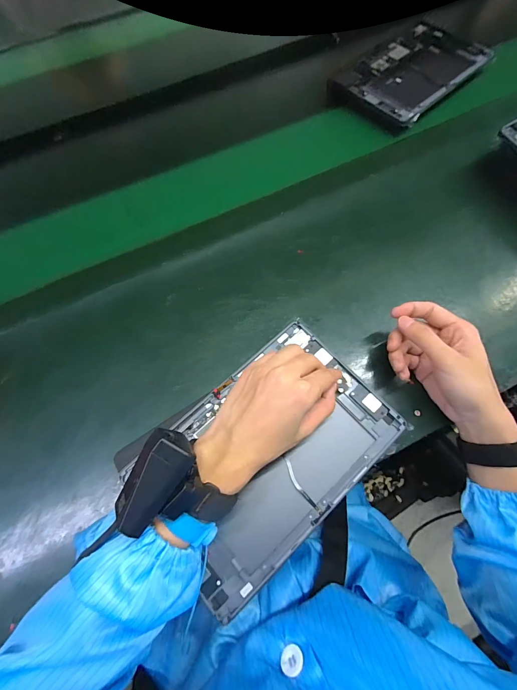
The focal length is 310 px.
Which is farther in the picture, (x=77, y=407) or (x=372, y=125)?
(x=372, y=125)

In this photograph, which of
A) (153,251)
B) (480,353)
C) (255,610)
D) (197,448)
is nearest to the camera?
(197,448)

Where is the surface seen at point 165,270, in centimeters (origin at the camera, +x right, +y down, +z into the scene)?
(-13.0, -10.5, 43.9)

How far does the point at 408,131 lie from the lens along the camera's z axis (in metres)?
0.492

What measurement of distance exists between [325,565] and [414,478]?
0.687 m

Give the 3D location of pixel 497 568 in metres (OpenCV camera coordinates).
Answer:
(0.232, 0.217, 0.304)

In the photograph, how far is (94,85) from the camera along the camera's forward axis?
2.868 ft

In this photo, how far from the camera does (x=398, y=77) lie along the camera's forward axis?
53.8cm

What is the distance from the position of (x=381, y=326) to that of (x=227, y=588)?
1.072ft

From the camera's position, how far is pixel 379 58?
1.818 feet

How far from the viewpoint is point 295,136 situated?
492 millimetres

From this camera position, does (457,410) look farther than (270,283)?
No

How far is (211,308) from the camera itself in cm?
41.9

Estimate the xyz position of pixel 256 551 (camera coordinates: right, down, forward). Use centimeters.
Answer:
(-0.2, 19.7, 30.0)

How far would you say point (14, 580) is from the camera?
1.036 ft

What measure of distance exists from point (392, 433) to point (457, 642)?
171 mm

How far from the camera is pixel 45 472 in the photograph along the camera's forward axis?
1.159 feet

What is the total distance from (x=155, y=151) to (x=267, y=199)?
1.168 ft

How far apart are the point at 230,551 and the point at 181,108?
0.754 m

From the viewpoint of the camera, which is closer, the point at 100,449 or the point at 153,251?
the point at 100,449

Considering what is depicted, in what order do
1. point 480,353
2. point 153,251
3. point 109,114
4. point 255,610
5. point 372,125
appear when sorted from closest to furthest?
point 480,353 → point 255,610 → point 153,251 → point 372,125 → point 109,114

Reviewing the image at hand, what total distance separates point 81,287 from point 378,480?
2.834 ft

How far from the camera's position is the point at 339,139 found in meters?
0.494
